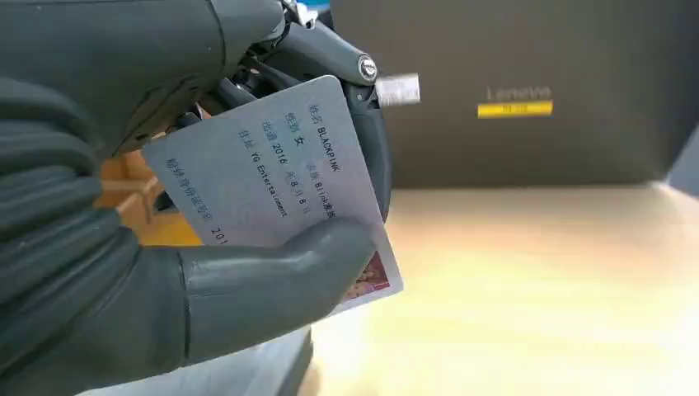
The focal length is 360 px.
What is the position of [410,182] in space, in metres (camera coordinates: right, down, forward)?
(0.068, -0.028, 0.464)

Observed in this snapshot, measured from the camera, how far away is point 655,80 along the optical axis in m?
0.339

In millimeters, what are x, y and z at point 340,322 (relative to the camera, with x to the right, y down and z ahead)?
(-10, 67, 202)

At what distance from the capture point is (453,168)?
1.444 feet

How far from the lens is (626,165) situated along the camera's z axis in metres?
0.402

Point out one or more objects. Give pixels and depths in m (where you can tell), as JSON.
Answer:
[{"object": "card", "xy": [280, 177]}, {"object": "laptop", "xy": [527, 91], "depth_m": 0.364}]

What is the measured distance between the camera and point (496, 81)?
0.361 metres

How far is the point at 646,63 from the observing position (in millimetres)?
331

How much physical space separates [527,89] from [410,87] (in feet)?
0.393

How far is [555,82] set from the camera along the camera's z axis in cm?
35.4

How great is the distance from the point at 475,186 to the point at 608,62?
185 millimetres

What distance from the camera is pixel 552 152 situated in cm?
40.6

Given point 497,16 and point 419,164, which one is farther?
point 419,164

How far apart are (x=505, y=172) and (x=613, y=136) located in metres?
0.115

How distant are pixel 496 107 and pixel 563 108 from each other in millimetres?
68

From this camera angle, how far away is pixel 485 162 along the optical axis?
0.427 metres
